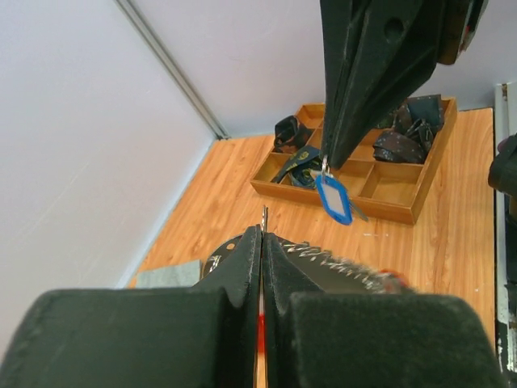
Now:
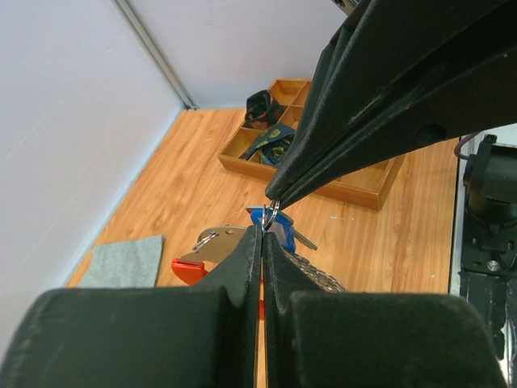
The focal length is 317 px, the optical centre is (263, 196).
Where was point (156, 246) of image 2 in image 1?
[195, 271]
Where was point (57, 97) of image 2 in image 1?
[104, 137]
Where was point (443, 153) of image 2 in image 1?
[478, 163]
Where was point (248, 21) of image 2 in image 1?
[272, 53]
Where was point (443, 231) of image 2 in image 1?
[484, 242]
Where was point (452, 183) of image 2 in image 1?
[490, 192]
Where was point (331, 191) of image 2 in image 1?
[363, 208]
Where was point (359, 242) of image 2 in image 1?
[395, 258]
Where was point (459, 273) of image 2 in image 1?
[505, 286]
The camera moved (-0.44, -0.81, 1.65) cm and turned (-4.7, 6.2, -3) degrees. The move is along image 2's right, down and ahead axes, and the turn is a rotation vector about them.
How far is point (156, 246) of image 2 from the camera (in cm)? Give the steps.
Same point in image 1: (195, 271)
Lens distortion: small
With the camera's turn undone = (195, 271) rotated by (4.7, -6.2, 3) degrees = (156, 241)
Shift in y = 241 − 246 = -5 px, too small to triangulate
Estimated depth ≈ 63.1 cm
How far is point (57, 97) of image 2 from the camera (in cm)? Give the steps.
Same point in image 1: (104, 137)
Lens distortion: small
With the camera's turn undone = (104, 137) rotated by (4.7, -6.2, 3) degrees = (59, 95)
Shift in x = 59 − 57 = 2 px, too small to triangulate
Estimated depth ≈ 65.0 cm
